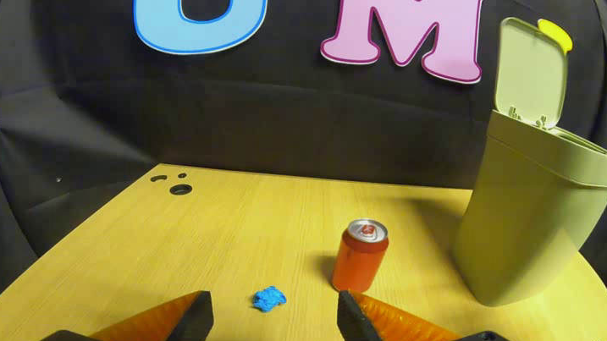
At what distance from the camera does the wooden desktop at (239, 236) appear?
449 mm.
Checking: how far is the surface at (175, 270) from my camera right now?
348 mm.
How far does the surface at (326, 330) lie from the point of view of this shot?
283 mm.
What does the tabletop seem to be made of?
The tabletop seems to be made of wood or a wood-look material.
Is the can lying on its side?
No, the can is standing upright.
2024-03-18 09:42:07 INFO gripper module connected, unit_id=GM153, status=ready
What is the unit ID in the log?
The unit ID in the log is GM153.
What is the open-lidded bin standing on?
The open-lidded bin is standing on the table.
